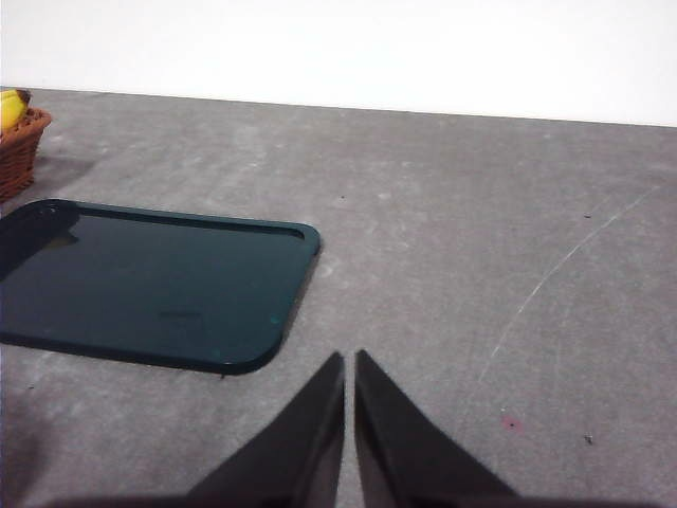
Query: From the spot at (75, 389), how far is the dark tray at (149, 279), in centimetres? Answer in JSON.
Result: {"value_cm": 9.6}
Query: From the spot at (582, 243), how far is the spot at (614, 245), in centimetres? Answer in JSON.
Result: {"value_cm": 2.6}
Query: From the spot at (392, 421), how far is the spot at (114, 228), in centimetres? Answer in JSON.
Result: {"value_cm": 37.8}
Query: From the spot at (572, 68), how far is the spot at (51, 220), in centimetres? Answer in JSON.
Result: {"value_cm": 62.7}
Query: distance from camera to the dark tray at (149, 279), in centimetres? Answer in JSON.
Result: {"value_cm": 34.1}
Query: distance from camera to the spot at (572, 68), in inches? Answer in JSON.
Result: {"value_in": 24.7}
